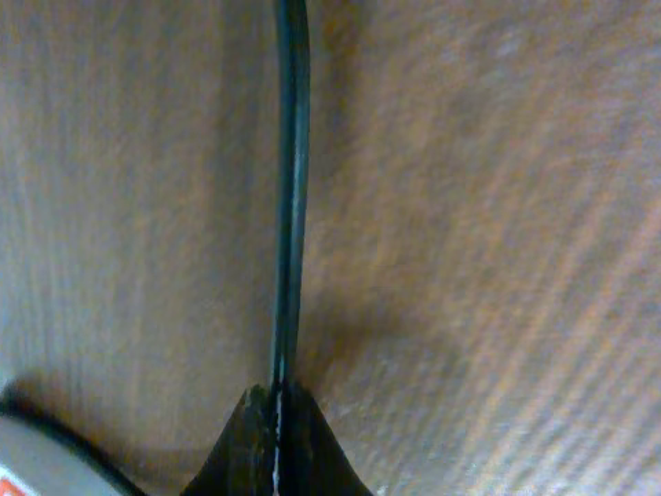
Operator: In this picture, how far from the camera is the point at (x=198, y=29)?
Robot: 3.1 inches
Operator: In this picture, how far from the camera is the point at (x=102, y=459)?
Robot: 5.7 inches
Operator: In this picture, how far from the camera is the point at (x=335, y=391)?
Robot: 3.7 inches
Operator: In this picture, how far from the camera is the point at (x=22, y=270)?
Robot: 5.0 inches
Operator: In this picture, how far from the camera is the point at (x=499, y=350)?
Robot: 3.1 inches
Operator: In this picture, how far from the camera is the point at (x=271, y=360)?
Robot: 3.9 inches
